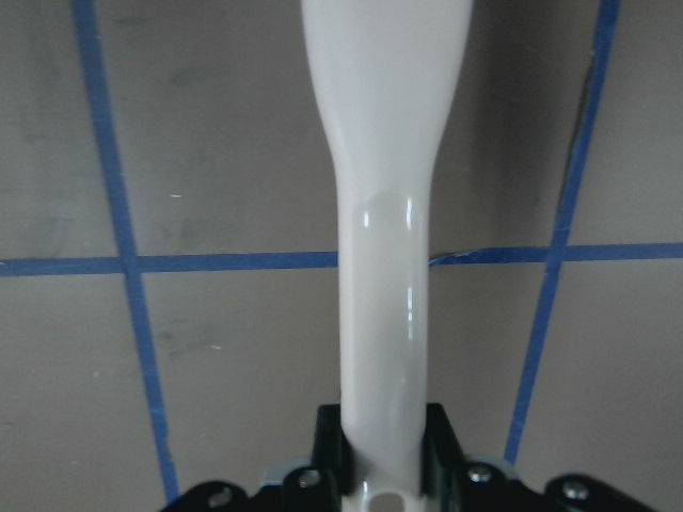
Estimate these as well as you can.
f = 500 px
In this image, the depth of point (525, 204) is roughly 266mm.
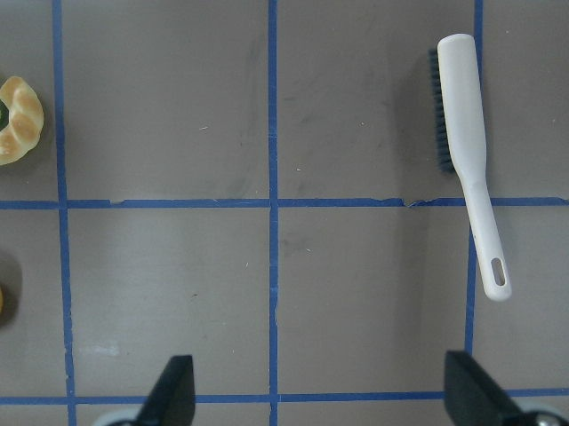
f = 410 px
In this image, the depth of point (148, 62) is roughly 467mm.
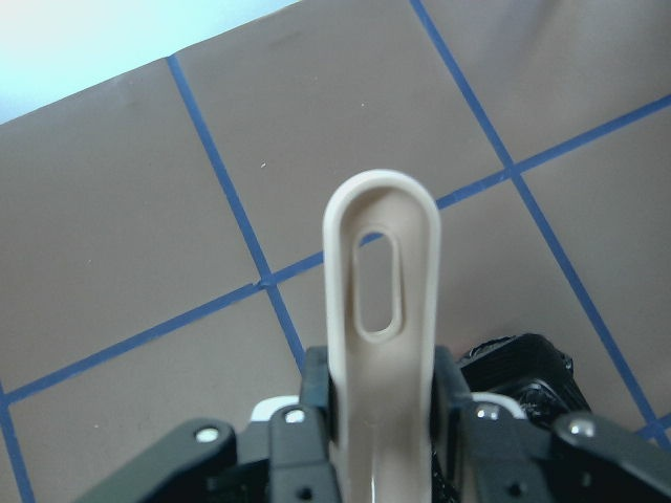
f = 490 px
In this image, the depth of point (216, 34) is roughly 469mm.
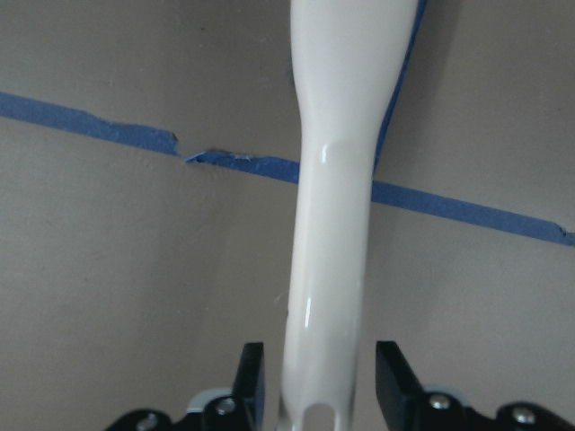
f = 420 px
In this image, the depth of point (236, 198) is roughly 190mm.
